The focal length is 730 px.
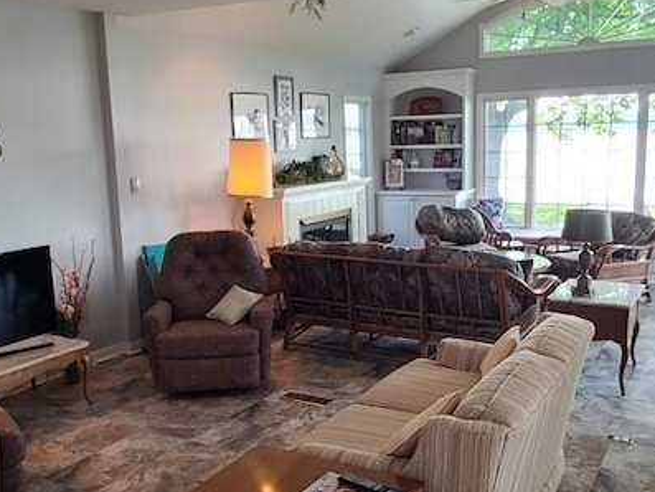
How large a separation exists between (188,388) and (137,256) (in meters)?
1.49

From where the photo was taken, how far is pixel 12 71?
4.78 m

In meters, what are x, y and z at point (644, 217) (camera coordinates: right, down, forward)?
(3.13, -0.28, 7.10)

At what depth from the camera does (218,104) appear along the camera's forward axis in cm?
663

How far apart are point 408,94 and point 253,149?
14.2 feet

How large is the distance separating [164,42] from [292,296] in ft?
7.54

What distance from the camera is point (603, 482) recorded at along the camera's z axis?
3.34m

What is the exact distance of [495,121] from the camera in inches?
366

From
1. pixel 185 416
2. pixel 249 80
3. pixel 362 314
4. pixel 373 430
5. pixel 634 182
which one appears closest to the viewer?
pixel 373 430

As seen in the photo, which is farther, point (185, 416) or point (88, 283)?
point (88, 283)

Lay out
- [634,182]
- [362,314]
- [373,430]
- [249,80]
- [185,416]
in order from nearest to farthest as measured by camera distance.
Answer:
[373,430]
[185,416]
[362,314]
[249,80]
[634,182]

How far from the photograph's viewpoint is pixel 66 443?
402 centimetres

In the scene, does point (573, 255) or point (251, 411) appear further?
point (573, 255)

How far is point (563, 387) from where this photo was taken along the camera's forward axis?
264cm

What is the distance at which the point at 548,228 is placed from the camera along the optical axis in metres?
9.06

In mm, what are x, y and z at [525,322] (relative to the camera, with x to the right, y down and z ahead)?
(1259, 489, 4558)

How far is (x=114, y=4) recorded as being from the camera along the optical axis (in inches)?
197

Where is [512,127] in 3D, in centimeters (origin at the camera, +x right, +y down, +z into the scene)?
(234, -149, 921)

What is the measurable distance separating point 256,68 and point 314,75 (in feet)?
3.67

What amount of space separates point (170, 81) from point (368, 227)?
4.12 meters

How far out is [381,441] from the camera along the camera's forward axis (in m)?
2.79

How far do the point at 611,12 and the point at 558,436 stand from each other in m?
6.89
